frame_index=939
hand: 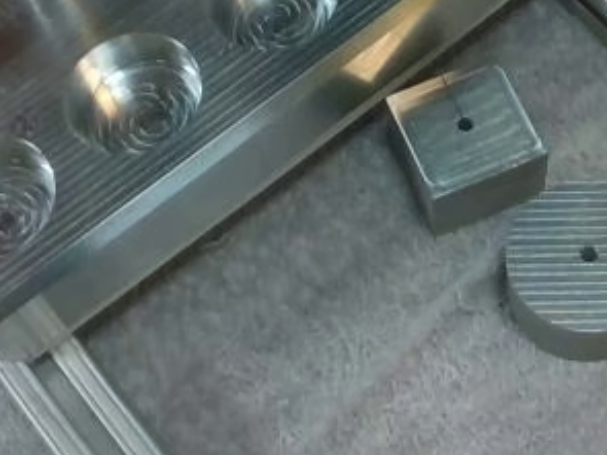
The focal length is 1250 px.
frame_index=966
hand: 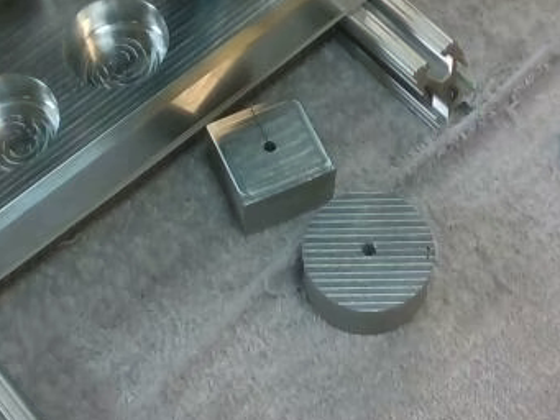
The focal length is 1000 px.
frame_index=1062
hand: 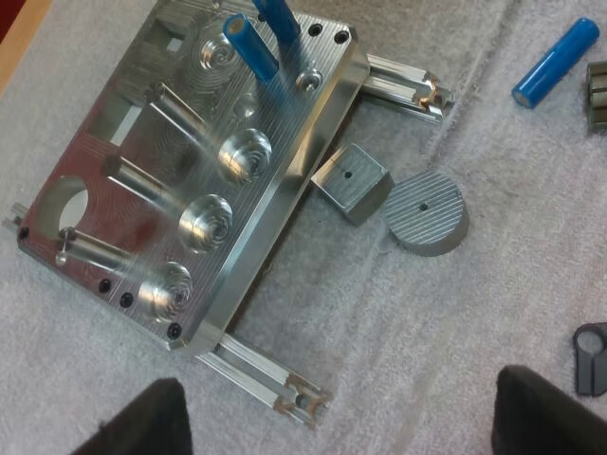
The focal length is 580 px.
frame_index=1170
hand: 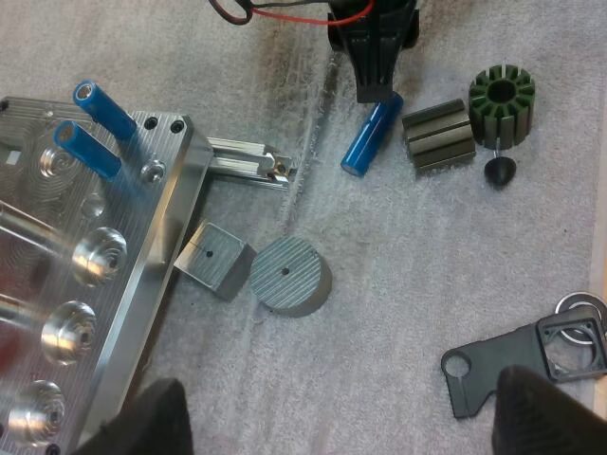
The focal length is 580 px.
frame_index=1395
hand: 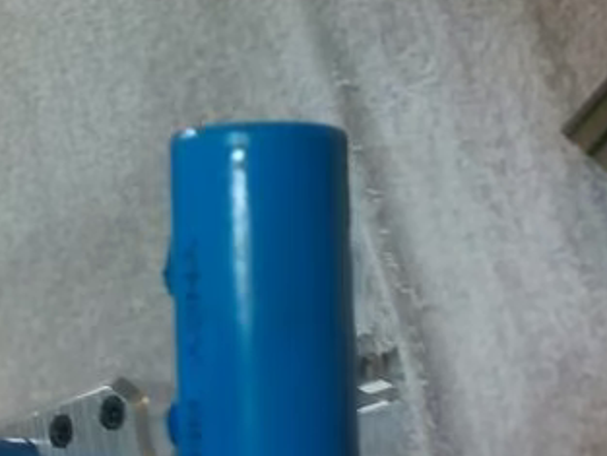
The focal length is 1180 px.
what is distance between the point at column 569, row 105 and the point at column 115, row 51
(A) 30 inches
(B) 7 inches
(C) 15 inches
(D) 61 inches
B
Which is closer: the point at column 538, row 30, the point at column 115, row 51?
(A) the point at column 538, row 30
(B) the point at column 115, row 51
A
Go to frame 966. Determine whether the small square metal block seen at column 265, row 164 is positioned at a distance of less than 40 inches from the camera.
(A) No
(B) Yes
B
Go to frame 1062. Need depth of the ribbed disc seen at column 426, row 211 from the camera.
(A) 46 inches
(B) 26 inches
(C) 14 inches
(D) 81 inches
C
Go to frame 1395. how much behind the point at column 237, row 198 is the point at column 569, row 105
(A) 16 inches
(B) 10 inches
B
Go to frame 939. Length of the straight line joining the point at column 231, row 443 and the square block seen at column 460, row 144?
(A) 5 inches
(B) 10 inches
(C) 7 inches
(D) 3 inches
A
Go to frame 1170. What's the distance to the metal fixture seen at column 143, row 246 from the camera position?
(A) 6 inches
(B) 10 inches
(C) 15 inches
C
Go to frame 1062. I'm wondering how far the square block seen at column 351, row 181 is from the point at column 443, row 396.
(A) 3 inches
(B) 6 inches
B
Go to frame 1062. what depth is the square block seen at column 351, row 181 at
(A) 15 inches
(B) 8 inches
A
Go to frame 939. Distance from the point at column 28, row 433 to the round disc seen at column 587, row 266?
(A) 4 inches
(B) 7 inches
B
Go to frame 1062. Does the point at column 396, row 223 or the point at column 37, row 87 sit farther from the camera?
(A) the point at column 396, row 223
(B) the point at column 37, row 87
B
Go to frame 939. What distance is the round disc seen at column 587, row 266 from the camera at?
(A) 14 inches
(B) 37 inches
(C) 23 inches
A
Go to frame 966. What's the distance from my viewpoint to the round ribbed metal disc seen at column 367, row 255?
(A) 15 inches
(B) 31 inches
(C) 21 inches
A
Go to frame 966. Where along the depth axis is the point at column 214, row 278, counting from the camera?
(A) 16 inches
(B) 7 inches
A
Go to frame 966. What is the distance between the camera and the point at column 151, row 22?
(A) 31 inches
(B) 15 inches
B
